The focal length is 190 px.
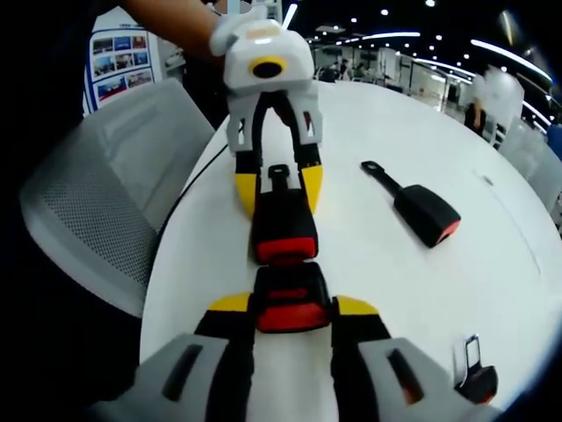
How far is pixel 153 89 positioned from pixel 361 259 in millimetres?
487

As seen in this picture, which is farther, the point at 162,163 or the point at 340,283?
the point at 162,163

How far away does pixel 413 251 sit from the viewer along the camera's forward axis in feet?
0.485

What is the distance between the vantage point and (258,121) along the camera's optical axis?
16.9 centimetres

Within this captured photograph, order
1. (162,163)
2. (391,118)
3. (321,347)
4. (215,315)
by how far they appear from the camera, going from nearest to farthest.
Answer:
(215,315) < (321,347) < (162,163) < (391,118)

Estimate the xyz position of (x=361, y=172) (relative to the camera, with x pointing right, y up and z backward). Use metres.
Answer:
(0.103, 0.059, -0.240)

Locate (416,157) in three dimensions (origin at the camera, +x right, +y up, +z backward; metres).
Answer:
(0.241, 0.107, -0.273)

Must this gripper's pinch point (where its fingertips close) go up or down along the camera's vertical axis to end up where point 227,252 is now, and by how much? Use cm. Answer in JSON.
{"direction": "up", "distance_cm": 2.7}

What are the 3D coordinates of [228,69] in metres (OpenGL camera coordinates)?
(-0.046, 0.113, -0.105)

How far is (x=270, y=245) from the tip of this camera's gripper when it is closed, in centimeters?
4.4

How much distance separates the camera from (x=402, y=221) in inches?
6.88

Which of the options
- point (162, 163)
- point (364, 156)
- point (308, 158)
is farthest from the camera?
point (162, 163)

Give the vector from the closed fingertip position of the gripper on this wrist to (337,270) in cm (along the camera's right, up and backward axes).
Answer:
(3.7, 1.6, -2.0)

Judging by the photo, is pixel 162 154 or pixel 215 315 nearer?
pixel 215 315

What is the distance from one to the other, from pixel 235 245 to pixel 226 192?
0.088m

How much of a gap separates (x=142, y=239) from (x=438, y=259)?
0.337m

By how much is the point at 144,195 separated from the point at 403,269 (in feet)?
1.320

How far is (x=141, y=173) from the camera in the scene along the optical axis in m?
0.260

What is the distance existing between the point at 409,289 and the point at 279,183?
179 millimetres

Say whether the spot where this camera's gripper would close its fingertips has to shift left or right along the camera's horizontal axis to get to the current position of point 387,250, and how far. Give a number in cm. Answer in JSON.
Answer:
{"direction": "right", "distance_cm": 8.9}

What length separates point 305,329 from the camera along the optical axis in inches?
4.04

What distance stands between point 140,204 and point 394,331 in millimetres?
401

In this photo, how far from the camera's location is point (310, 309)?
0.100 metres

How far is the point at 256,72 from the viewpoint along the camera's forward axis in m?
0.111

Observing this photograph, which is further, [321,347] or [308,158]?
[308,158]

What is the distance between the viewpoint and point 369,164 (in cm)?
24.4

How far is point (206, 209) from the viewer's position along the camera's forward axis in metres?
0.209
